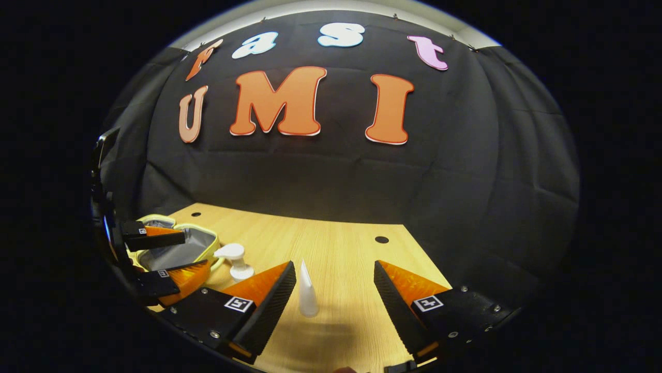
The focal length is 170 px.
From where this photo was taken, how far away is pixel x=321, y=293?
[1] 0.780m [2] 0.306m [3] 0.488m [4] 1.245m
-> [2]
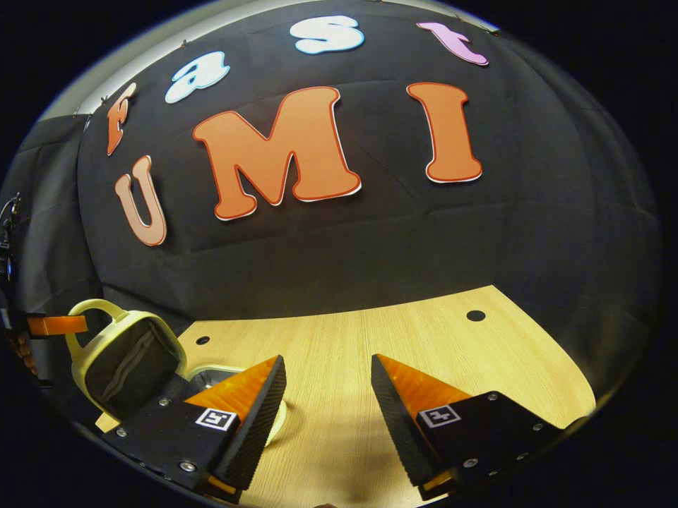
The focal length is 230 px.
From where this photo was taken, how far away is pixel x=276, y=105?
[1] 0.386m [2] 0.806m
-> [1]
